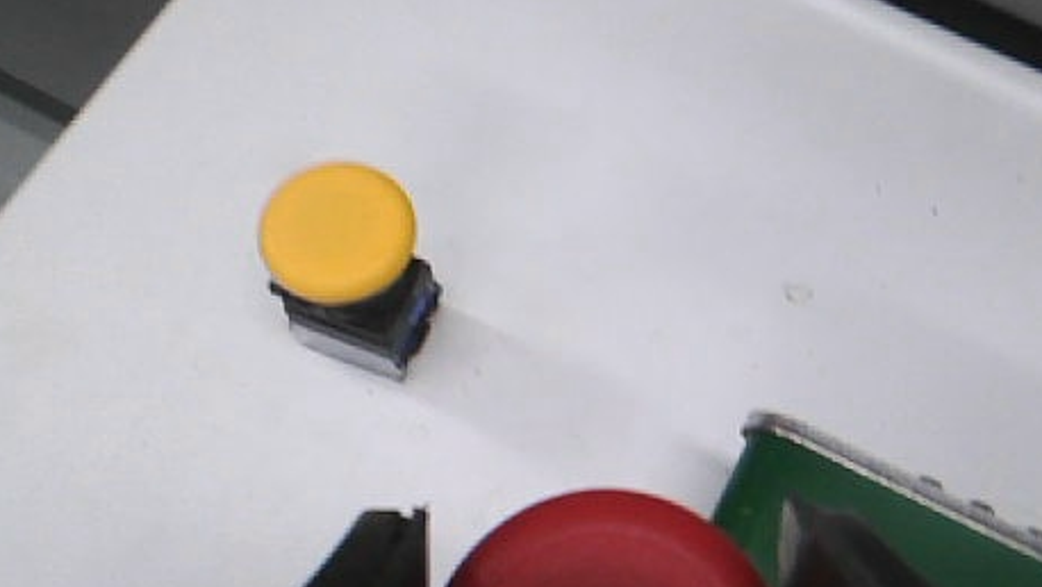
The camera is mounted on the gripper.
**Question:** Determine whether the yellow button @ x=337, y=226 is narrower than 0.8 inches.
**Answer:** No

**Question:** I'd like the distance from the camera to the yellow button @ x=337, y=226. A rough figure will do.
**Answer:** 11 inches

